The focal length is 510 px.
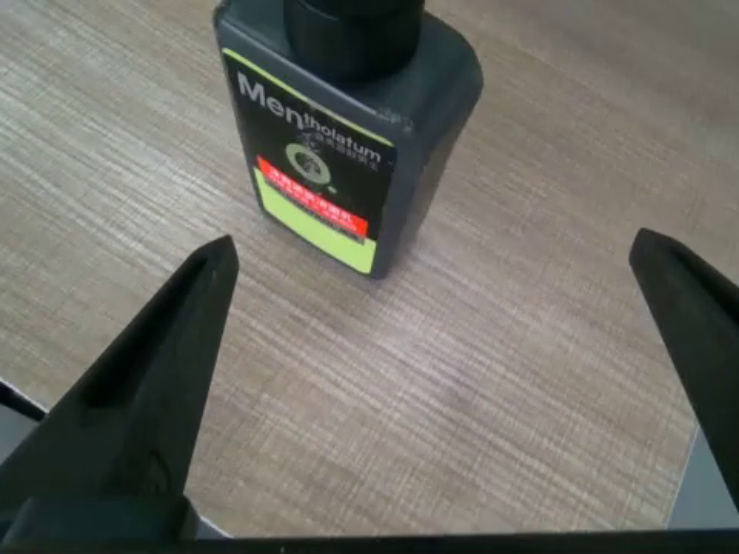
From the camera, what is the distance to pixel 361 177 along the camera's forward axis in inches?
5.39

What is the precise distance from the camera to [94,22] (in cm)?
24.3

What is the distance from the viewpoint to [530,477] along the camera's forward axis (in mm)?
177

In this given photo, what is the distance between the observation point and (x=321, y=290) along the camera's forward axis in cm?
19.8

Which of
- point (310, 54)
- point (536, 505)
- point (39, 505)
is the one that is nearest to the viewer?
point (39, 505)

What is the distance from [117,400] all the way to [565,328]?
0.170 metres

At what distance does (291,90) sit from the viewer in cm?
12.2

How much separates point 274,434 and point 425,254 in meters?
0.091

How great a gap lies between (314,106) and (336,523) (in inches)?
5.18

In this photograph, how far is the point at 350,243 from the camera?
17.8 centimetres

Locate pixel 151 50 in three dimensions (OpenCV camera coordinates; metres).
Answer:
(-0.102, -0.107, 0.239)

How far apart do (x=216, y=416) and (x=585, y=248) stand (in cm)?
16.4

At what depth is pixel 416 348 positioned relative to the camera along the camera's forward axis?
192 mm

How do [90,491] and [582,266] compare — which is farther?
[582,266]

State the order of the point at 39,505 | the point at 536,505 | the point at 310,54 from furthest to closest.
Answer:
the point at 536,505 > the point at 310,54 > the point at 39,505

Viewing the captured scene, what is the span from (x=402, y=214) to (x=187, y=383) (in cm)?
7.8

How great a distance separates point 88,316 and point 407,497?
13.3cm

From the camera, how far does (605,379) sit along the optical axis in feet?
0.634

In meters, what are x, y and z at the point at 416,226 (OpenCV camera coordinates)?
(0.018, -0.019, 0.185)

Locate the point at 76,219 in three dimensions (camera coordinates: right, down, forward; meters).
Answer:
(-0.116, -0.023, 0.204)

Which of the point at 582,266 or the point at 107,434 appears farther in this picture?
the point at 582,266

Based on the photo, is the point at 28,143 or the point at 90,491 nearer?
the point at 90,491

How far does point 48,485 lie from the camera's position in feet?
0.209
